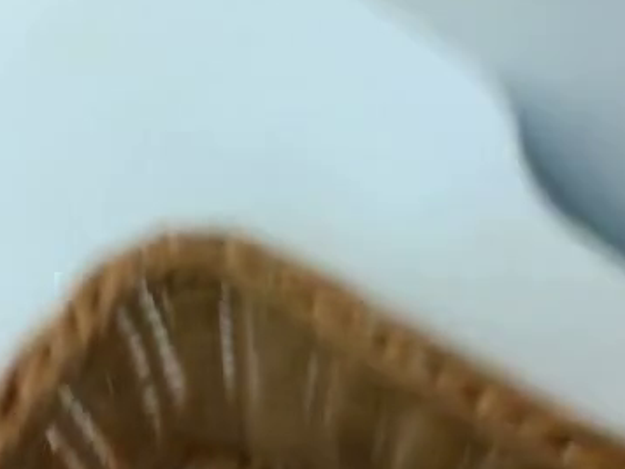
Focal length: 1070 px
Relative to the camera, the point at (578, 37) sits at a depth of 334 mm.
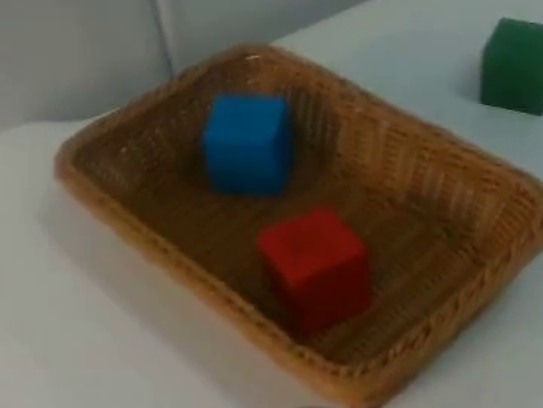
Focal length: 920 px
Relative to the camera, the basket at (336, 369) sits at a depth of 461 mm.
